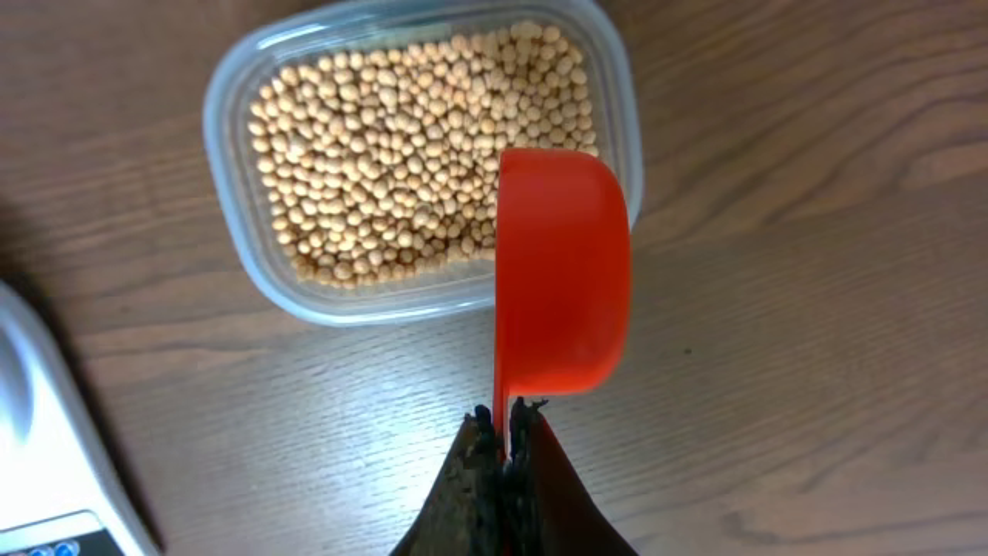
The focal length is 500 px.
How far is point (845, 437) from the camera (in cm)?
31.5
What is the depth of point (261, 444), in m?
0.286
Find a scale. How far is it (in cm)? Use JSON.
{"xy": [67, 510], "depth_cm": 26.4}
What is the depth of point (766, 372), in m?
0.301
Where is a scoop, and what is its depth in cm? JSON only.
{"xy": [564, 244], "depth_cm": 10.4}
